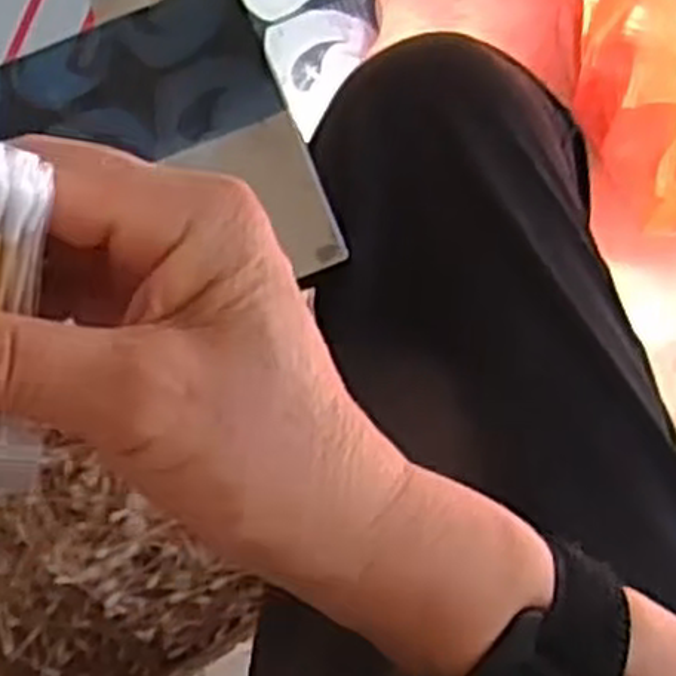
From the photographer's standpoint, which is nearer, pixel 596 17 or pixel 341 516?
pixel 341 516

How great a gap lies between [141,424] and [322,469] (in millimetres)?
40

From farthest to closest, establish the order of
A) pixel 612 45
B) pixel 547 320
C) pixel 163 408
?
pixel 612 45 → pixel 547 320 → pixel 163 408

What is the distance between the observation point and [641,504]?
39.0cm

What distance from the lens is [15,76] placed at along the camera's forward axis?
1.452 feet

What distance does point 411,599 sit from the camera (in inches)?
9.72

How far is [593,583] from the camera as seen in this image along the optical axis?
26.0cm

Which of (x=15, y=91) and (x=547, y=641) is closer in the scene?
(x=547, y=641)

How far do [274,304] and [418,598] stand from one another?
7.3 centimetres

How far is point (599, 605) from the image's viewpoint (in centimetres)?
25.8

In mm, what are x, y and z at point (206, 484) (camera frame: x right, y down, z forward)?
(-27, 30, 231)

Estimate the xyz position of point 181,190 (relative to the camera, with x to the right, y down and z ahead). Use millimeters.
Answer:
(-33, -32, 237)

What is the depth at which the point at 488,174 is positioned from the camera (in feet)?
1.41

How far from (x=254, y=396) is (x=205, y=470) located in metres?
0.02

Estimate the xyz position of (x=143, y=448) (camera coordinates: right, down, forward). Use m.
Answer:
(-0.040, 0.022, 0.227)

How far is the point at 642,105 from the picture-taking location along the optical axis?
814mm

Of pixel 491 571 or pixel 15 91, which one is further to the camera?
pixel 15 91

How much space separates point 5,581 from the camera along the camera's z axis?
85.7cm

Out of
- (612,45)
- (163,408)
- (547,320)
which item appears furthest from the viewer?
(612,45)

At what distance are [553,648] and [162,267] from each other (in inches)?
4.76

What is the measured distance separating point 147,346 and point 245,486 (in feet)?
0.12

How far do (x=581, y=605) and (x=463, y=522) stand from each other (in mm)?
34

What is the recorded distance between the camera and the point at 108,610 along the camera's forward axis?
2.653 ft
